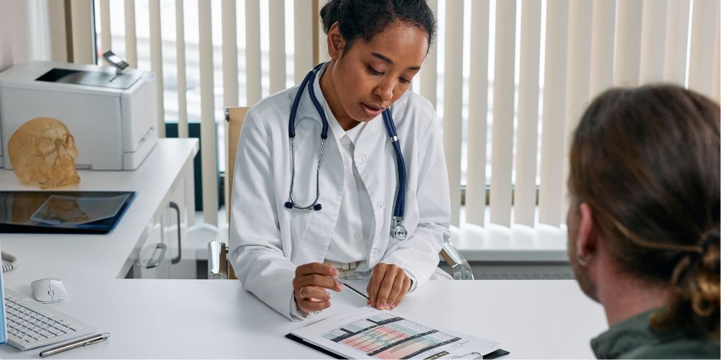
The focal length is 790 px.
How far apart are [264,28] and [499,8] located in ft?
2.66

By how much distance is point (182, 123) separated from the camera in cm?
278

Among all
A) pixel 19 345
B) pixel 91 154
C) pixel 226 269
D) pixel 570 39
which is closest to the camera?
pixel 19 345

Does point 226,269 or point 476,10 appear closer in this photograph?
point 226,269

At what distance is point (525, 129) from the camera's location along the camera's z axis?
279 cm

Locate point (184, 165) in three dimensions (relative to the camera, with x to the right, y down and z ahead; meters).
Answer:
(-0.55, -0.04, 2.47)

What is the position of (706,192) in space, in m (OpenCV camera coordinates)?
(0.31, 0.01, 0.70)

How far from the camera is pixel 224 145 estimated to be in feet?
9.22

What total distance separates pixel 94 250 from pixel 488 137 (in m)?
1.57

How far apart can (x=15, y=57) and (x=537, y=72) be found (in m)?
1.75

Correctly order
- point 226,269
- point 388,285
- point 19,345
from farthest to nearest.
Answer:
point 226,269 → point 388,285 → point 19,345

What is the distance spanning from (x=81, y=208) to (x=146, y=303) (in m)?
0.63

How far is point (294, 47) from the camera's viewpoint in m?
2.73

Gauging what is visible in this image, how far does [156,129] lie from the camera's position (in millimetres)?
2611

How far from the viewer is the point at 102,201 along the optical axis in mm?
1999

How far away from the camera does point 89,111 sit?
2299mm

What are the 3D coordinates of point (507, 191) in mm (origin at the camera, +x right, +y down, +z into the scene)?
(535, 43, 2852)

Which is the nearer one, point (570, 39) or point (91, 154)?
point (91, 154)

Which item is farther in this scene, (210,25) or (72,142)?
(210,25)

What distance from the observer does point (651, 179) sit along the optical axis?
2.33ft

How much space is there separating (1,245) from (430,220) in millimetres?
937

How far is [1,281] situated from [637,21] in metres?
2.25

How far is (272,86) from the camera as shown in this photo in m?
2.74
